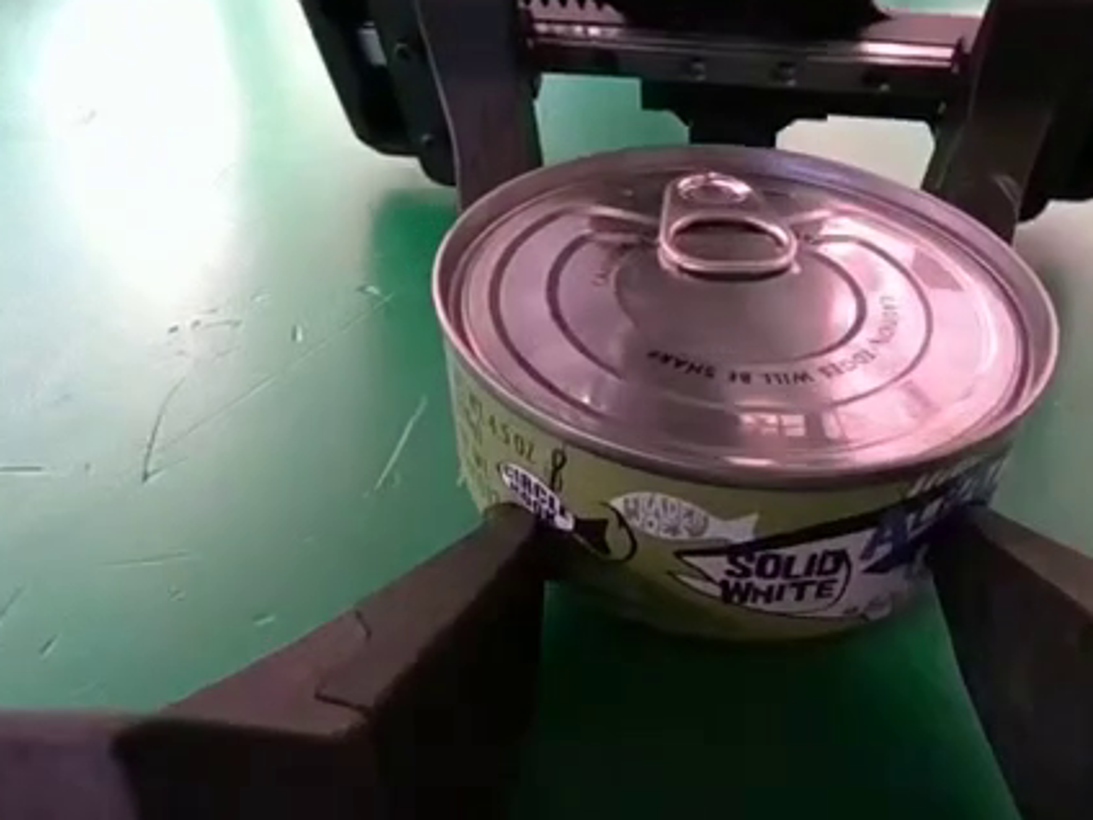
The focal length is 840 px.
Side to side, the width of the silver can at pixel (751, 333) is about 0.068 metres.
